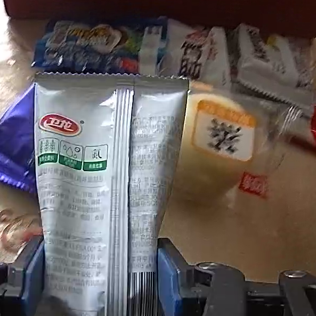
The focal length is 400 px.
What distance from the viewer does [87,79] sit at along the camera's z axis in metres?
0.172

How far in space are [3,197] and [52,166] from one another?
75 millimetres

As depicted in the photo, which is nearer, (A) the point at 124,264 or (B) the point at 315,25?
(A) the point at 124,264

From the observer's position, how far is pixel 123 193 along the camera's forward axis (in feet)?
0.485

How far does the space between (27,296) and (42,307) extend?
1.23 inches

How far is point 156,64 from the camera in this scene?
10.35 inches

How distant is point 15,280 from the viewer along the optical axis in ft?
0.331

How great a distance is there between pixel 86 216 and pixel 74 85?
62mm

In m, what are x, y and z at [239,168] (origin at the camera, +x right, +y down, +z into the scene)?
(0.044, 0.005, 0.209)

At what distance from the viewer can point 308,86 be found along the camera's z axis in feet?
0.879

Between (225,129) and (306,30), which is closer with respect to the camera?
(225,129)

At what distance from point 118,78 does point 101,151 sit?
0.037m

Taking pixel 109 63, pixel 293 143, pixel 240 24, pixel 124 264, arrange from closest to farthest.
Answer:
pixel 124 264, pixel 109 63, pixel 293 143, pixel 240 24

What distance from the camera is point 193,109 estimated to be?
0.214 m

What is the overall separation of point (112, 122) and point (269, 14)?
217 millimetres

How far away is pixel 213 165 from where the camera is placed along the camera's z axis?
0.693 feet

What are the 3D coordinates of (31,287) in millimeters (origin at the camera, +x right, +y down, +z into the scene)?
(-36, 38, 106)

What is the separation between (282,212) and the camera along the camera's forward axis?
24.5cm

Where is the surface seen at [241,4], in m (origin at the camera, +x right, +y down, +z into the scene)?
(0.071, -0.123, 0.301)

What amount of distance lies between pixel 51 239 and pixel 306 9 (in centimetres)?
29.0

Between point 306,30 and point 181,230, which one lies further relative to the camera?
point 306,30

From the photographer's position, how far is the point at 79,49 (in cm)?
25.1

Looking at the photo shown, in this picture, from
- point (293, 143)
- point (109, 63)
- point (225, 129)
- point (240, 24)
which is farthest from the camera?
point (240, 24)
